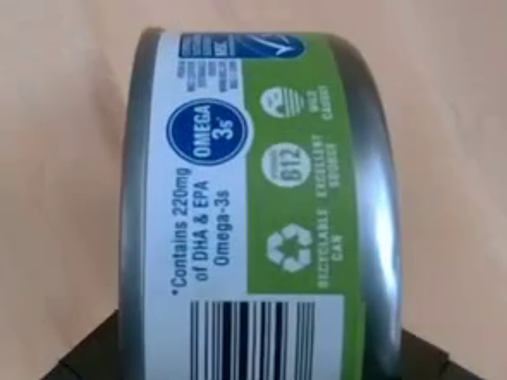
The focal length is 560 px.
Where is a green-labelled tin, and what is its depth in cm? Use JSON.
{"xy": [255, 262], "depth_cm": 6.9}
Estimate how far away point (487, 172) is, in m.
0.171
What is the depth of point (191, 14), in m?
0.177
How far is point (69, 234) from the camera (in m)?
0.193
